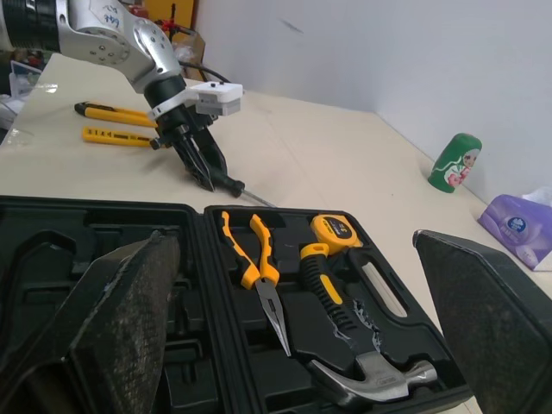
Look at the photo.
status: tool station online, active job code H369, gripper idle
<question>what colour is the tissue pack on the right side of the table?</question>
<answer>The tissue pack is purple.</answer>
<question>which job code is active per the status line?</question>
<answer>Job code H369</answer>
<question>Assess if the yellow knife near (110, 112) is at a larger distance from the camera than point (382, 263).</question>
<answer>Yes.</answer>
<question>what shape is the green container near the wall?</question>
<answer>It's roughly cylindrical, like a small can or tub.</answer>
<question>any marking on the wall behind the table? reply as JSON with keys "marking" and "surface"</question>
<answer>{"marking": "small dark scuff", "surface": "wall"}</answer>
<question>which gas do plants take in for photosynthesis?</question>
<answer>Carbon dioxide</answer>
